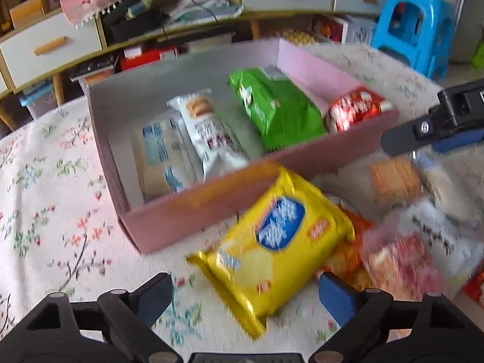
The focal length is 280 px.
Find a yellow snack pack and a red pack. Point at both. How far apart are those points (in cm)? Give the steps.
Yellow snack pack: pixel (265, 258), depth ≈ 14.9 cm
Red pack: pixel (481, 287), depth ≈ 15.3 cm
Gap in the image plane ≈ 17.5 cm
Depth gap = 15.3 - 14.9 = 0.4 cm
Total distance = sqrt(gap in the image plane^2 + depth gap^2) = sqrt(17.5^2 + 0.4^2) = 17.5 cm
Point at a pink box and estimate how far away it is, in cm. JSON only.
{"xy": [133, 98], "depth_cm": 28.2}
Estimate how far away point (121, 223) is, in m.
0.15
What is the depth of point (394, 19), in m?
1.12
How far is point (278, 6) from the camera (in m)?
0.94
